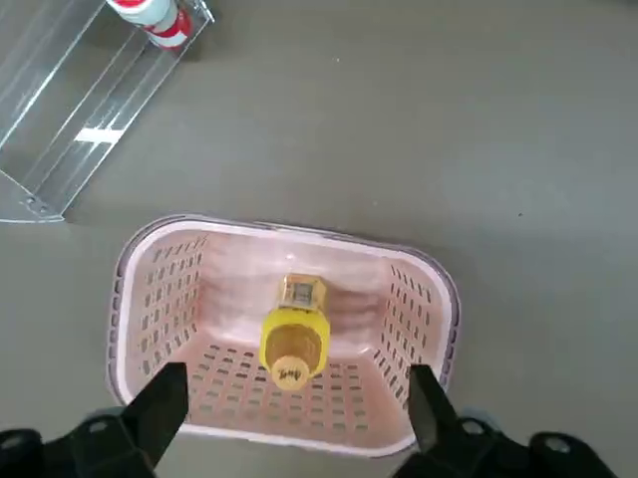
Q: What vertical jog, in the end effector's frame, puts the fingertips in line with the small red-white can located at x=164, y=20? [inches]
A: Up by 9.6 in.
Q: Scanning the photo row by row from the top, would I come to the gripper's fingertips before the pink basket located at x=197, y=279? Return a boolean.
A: False.
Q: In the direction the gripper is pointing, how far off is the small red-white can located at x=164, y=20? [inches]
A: 10.0 in.
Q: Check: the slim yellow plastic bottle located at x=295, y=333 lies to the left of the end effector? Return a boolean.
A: True
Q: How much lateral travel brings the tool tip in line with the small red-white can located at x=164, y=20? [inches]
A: Left by 5.9 in.
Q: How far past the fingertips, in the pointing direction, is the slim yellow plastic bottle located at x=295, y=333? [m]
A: 0.161 m.
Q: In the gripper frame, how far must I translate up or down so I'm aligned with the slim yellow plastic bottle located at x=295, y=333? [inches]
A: Down by 1.7 in.
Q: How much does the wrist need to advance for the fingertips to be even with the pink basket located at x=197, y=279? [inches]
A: 12.6 in.
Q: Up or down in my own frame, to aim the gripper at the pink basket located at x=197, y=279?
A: Down.
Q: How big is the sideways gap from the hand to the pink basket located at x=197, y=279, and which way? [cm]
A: Left by 15.0 cm.
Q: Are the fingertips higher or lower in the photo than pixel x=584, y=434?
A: Higher.
